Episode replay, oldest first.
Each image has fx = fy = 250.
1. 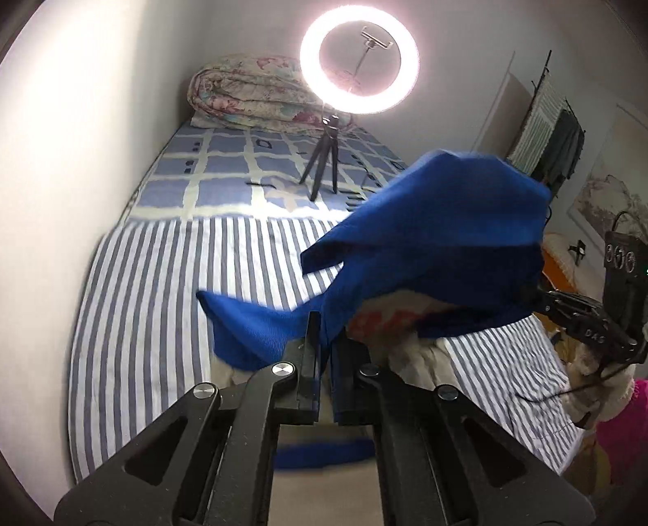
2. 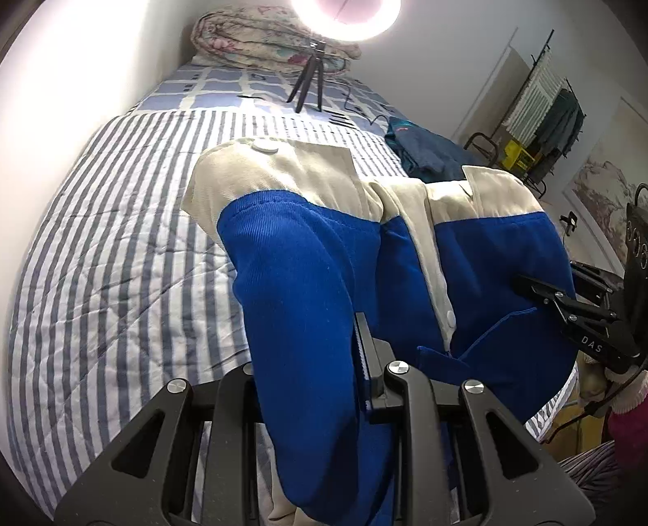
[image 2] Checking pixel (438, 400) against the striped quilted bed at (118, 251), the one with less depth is pixel (438, 400).
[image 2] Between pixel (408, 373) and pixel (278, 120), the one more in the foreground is pixel (408, 373).
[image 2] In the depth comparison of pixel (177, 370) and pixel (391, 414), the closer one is pixel (391, 414).
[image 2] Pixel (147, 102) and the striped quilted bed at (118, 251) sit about 49.7 centimeters from each other.
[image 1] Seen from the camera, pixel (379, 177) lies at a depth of 86.1 centimeters.
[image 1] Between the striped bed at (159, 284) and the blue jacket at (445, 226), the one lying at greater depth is the striped bed.
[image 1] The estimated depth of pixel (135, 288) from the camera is 29.4 centimeters.
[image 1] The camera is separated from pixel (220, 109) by 76.5 centimeters.
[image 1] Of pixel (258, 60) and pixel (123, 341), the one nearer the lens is pixel (123, 341).
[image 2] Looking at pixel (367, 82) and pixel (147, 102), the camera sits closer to pixel (147, 102).
